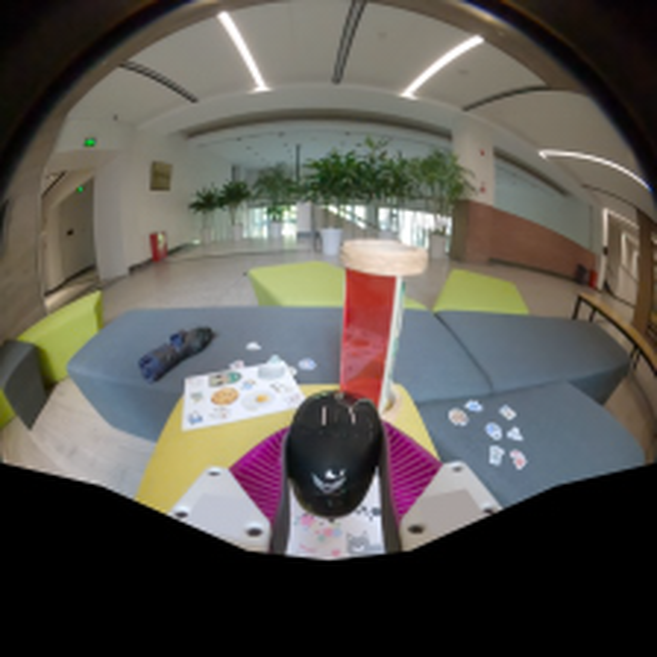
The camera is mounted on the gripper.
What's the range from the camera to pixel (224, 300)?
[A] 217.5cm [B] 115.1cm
A

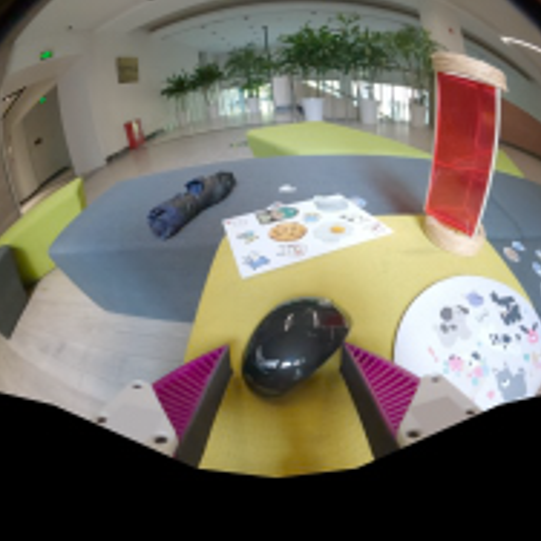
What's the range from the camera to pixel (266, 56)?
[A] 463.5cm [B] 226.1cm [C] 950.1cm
A

